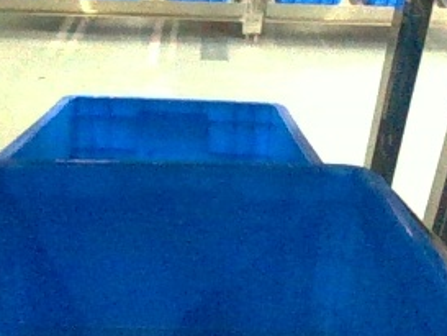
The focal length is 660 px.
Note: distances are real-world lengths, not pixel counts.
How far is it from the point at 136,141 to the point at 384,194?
0.55 m

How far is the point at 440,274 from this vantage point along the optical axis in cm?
39.9

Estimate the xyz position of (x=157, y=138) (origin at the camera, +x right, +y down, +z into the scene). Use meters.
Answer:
(-0.101, -0.044, 0.998)

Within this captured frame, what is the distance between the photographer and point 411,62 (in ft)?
3.12

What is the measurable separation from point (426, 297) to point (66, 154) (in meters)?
0.59

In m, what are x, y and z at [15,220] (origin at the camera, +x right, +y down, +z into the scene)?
(-0.175, 0.044, 0.538)

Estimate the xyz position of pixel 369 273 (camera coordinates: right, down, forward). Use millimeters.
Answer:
(112, 82, 521)

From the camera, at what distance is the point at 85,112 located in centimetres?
96.7

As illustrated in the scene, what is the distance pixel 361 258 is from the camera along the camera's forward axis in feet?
1.76

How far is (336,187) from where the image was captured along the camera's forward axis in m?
0.56

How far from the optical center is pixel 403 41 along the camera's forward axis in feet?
3.10

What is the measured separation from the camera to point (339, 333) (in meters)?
0.59

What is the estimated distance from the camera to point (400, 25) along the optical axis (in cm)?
93.9

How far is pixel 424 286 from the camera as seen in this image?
1.344 ft
